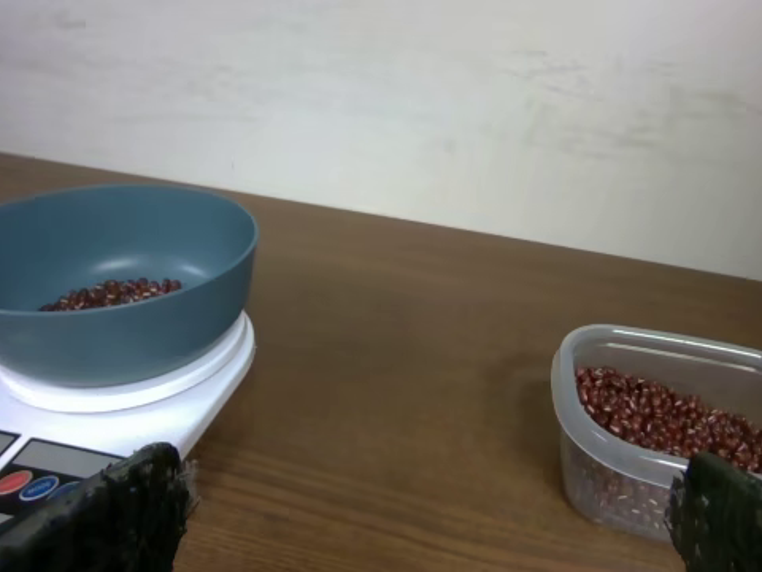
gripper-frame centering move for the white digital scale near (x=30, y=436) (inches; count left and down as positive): +8.5, +4.5
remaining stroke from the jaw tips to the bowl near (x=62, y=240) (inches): 10.1
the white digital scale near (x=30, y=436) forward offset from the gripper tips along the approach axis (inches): 5.5
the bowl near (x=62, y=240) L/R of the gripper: left
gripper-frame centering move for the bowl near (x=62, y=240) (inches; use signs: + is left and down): +10.1, +1.8
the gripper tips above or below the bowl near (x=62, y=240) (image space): below
